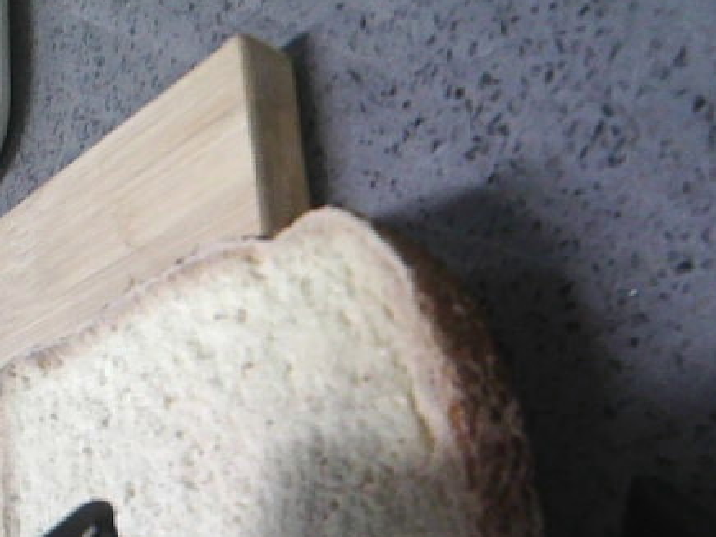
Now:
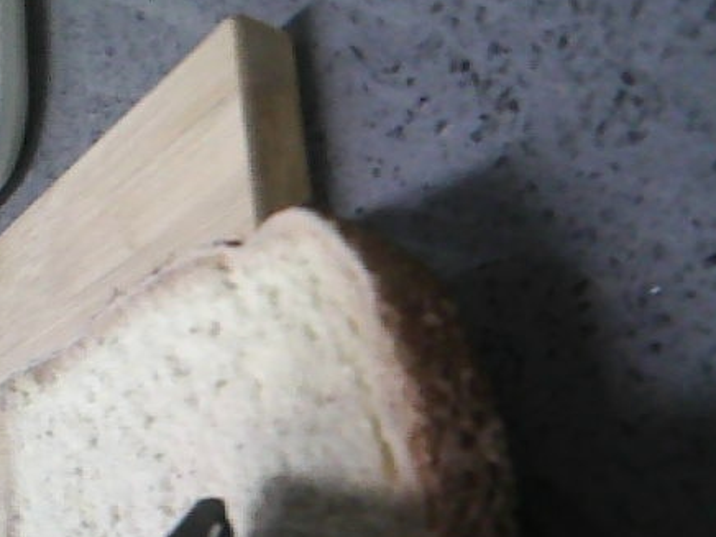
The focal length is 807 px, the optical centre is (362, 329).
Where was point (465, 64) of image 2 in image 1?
[459, 92]
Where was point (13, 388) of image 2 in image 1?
[13, 373]
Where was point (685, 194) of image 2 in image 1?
[658, 211]
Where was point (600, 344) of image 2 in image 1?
[582, 338]
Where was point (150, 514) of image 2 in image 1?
[170, 489]
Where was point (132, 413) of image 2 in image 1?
[149, 394]
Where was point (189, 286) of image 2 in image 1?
[214, 276]
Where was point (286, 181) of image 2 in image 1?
[288, 189]
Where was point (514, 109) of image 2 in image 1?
[505, 133]
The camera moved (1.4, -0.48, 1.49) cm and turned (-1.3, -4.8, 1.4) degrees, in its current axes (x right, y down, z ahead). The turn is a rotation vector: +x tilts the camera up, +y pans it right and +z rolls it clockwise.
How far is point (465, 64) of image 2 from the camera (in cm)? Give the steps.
In image 1: (459, 92)
Lens distortion: small
Without the rotation = (459, 92) rotated by (1.3, 4.8, -1.4) degrees = (523, 65)
Shift in x = 523 - 465 = 58 px
Pixels from centre = 523 - 362 = 161 px
Depth = (focal length * move right - pixels from centre * move ahead) / shift = (807 * 1.4 - 161 * 1.49) / 58 = (1129.8 - 239.89) / 58 = 889.91 / 58 = 15.3 cm
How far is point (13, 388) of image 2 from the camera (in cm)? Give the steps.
In image 1: (13, 373)
Lens distortion: small
Without the rotation = (13, 373) rotated by (1.3, 4.8, -1.4) degrees = (92, 361)
Shift in x = 92 - 13 = 79 px
Pixels from centre = 92 - 362 = -270 px
Depth = (focal length * move right - pixels from centre * move ahead) / shift = (807 * 1.4 - (-270) * 1.49) / 79 = (1129.8 - (-402.3)) / 79 = 1532.1 / 79 = 19.4 cm
